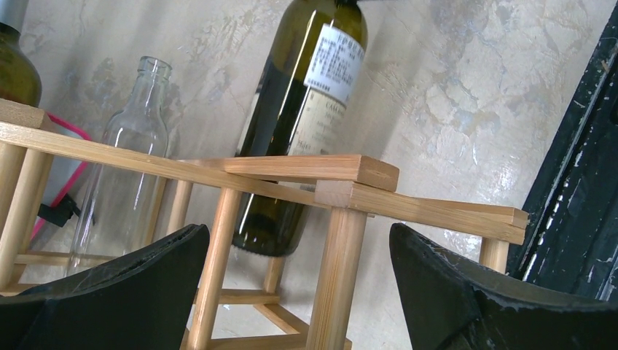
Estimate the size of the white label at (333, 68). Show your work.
True span: about 4.5 cm
Edge pixels: (325, 92), (346, 34)
Span in pixels = sqrt((346 - 325)^2 + (92 - 34)^2) = 62 px
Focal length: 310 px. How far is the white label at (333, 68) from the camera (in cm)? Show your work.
Depth = focal length * true span / span in pixels = 310 * 4.5 / 62 = 22.5 cm
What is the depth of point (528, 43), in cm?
32.7
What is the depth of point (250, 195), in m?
0.218
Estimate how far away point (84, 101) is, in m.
0.399
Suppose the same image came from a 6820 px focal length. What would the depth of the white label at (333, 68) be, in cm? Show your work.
Depth = focal length * true span / span in pixels = 6820 * 4.5 / 62 = 495.0 cm
